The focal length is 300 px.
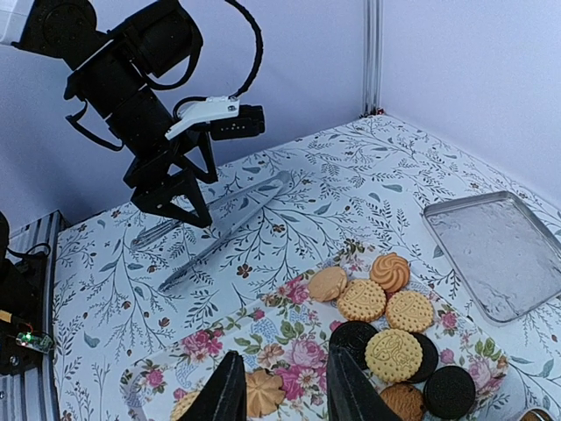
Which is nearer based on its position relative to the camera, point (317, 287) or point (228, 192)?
point (317, 287)

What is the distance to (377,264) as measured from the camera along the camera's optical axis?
29.0 centimetres

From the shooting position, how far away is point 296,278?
11.47 inches

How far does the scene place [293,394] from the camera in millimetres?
211

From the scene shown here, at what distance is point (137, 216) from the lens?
41.7cm

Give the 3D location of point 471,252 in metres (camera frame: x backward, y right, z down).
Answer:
(-0.307, 0.227, 0.052)

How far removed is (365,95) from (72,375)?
30.08 inches

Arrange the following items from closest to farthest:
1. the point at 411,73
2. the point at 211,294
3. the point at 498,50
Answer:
1. the point at 211,294
2. the point at 498,50
3. the point at 411,73

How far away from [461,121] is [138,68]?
55.1 centimetres

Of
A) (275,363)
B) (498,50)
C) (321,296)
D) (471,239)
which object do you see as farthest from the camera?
(498,50)

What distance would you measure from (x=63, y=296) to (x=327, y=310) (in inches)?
12.72

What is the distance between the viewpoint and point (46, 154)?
39.7cm

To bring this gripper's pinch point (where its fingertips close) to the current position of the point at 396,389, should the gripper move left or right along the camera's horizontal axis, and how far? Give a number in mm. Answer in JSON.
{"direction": "right", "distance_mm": 91}

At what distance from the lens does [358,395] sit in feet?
0.208

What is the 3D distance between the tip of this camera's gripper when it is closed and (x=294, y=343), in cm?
17.0

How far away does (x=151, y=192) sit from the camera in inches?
10.31

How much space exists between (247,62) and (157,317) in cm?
44.5

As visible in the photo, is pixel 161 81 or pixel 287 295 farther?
pixel 161 81

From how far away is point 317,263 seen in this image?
325 millimetres

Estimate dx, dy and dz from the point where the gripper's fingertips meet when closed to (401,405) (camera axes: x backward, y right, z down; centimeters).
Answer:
(-9.2, 9.2, 10.1)

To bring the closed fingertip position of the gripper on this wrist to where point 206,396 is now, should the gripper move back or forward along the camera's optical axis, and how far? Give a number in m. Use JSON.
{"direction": "back", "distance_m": 0.029}

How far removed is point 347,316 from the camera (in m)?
0.256

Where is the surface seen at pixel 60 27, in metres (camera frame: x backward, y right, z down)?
(-0.164, -0.179, -0.146)

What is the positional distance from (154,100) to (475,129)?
53.8 cm

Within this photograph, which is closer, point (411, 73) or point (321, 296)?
point (321, 296)

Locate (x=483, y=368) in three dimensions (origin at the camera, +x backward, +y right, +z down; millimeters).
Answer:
(-199, 181, 144)

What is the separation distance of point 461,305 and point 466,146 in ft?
1.237
